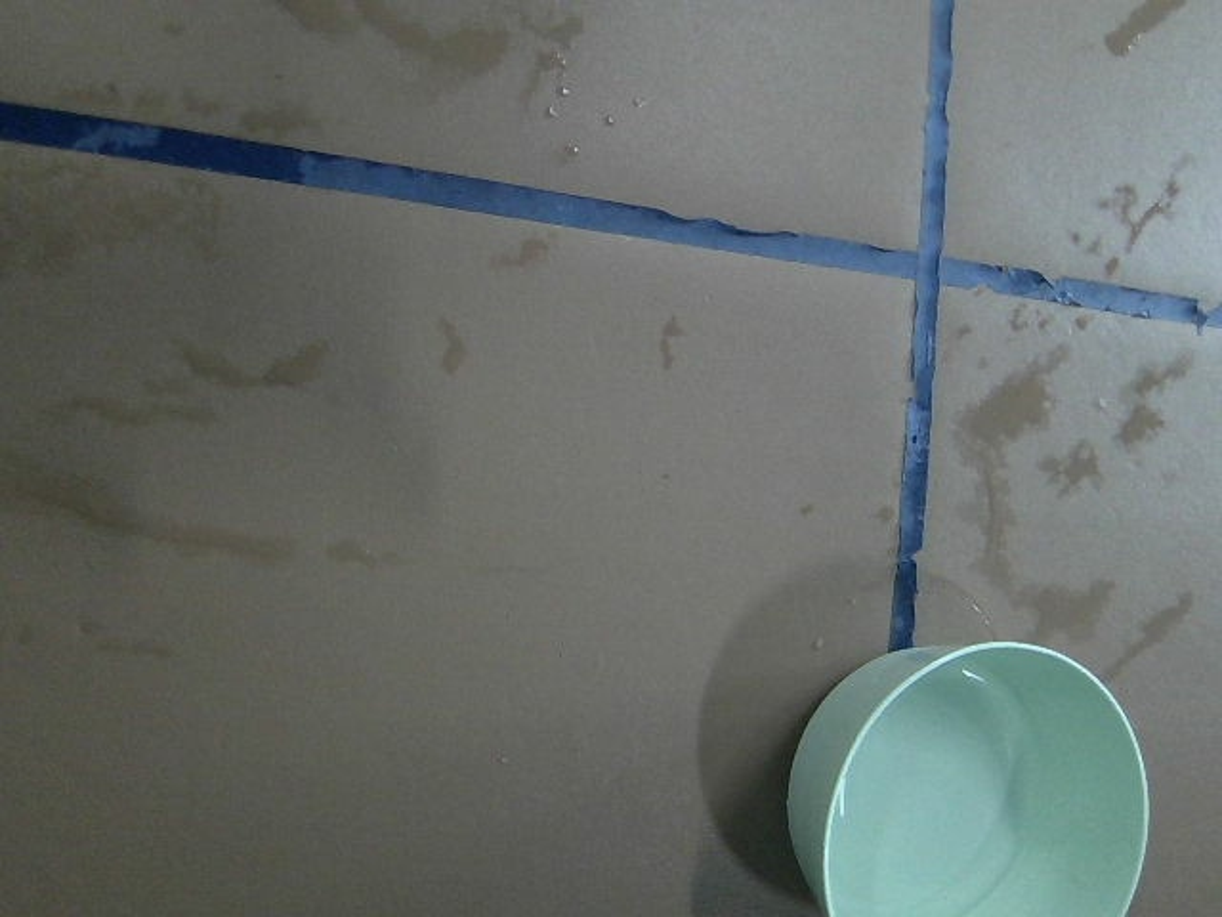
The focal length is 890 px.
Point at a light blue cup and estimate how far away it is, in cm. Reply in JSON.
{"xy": [969, 778], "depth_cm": 31.4}
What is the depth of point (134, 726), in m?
0.244
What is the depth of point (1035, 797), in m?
0.315
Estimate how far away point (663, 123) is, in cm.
28.6
